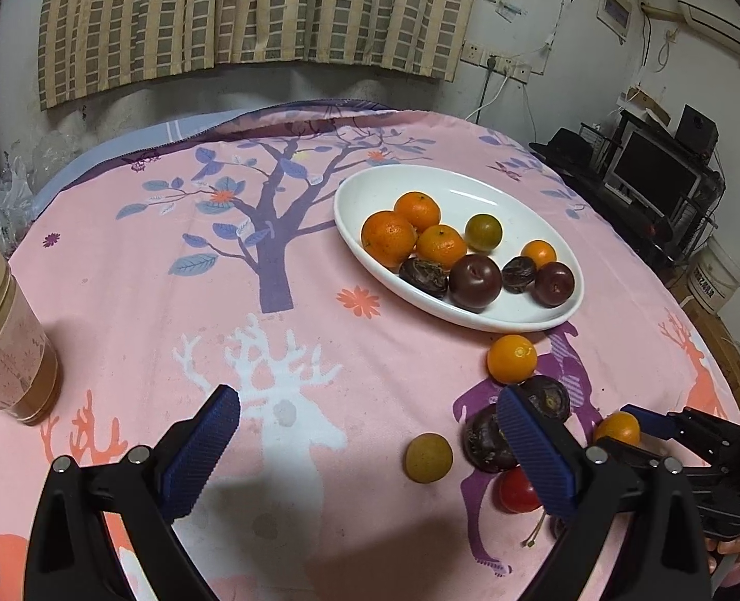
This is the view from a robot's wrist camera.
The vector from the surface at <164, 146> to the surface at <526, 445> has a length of 51 cm.
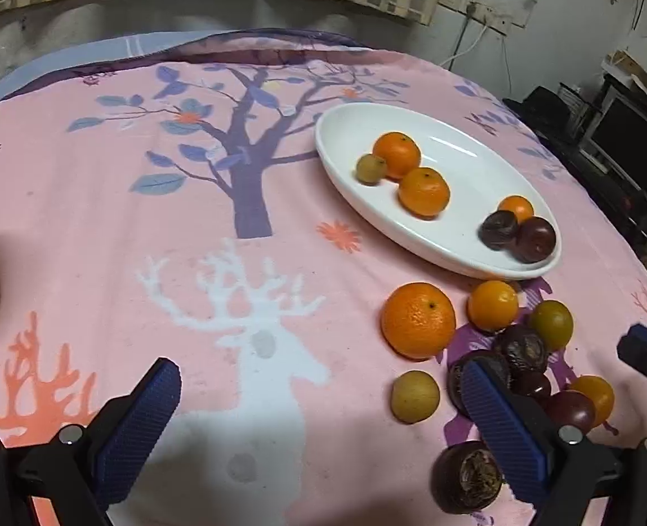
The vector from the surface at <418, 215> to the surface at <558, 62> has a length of 150 cm.
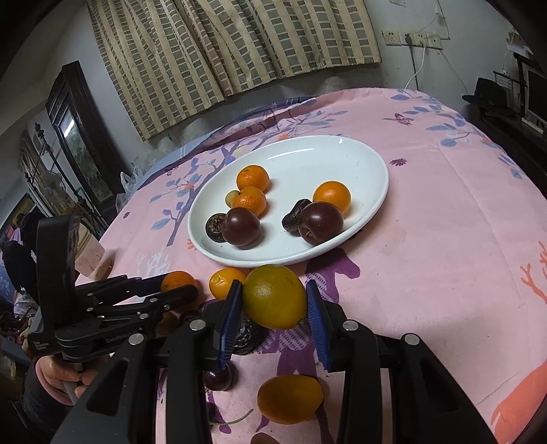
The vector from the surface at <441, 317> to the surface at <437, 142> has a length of 28 cm.
